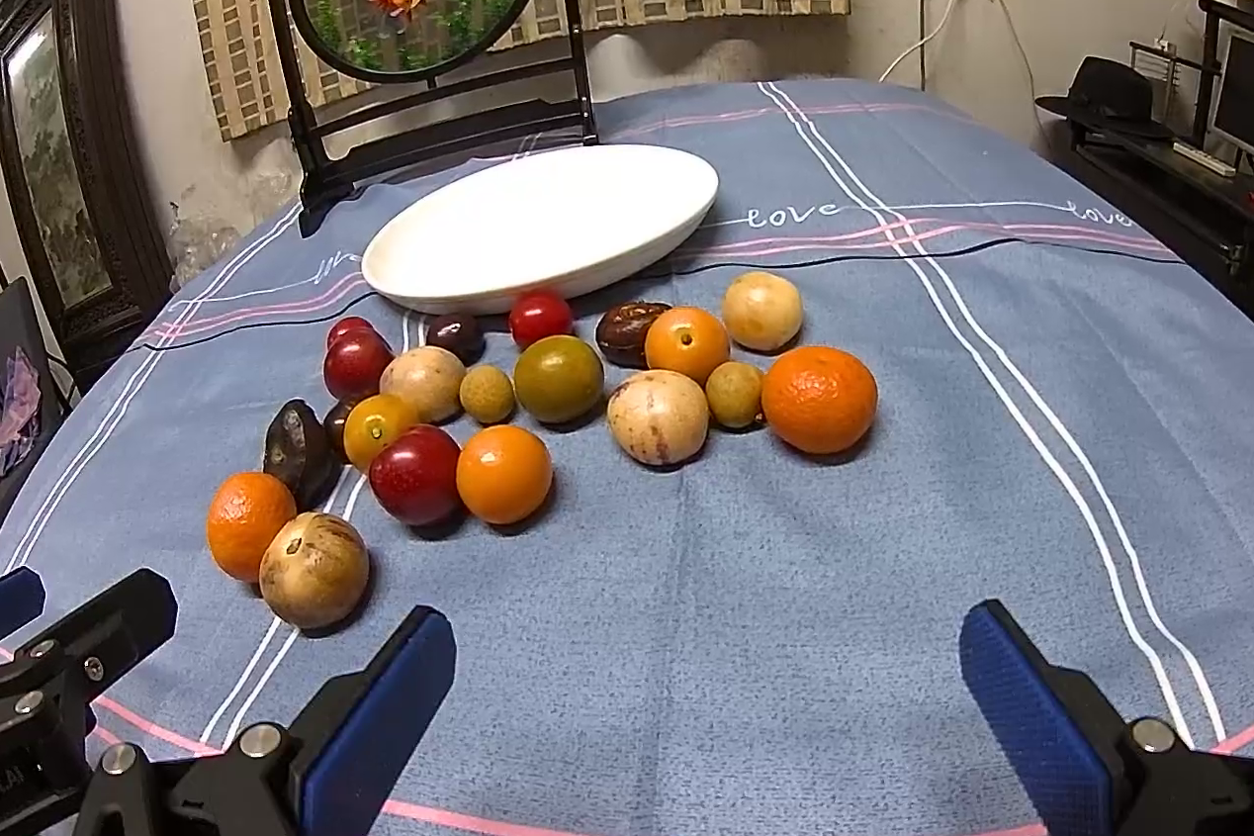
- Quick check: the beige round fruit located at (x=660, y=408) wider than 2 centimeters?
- yes
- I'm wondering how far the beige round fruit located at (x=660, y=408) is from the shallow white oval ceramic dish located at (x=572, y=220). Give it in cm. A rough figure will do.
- 26 centimeters
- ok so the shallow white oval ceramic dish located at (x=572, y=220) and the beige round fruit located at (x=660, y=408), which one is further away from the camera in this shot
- the shallow white oval ceramic dish
